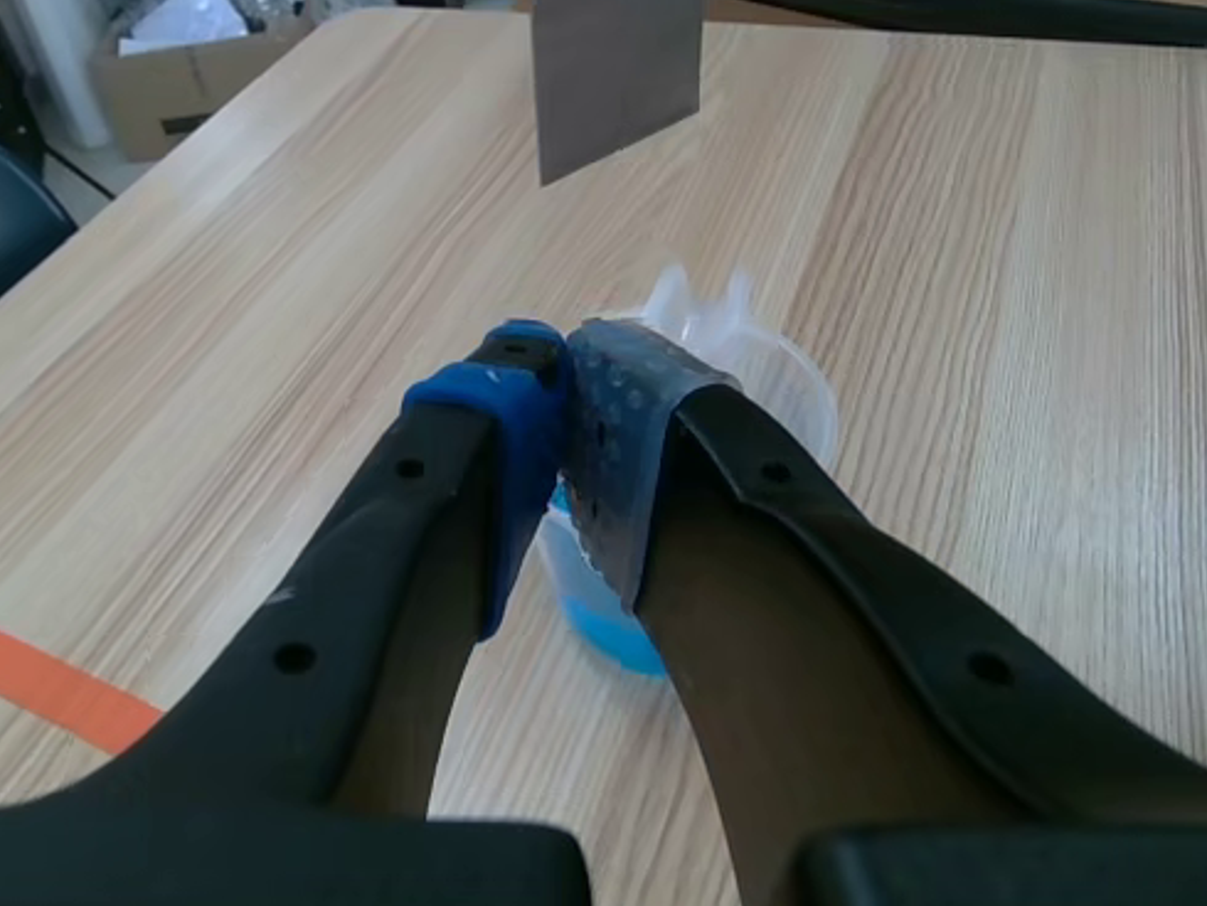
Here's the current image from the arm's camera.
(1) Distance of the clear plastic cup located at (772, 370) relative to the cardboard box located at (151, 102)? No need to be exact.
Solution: The cardboard box located at (151, 102) and the clear plastic cup located at (772, 370) are 81 in apart.
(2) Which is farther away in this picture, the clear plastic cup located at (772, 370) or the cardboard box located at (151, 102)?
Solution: Between the clear plastic cup located at (772, 370) and the cardboard box located at (151, 102), the one lying at greater depth is the cardboard box.
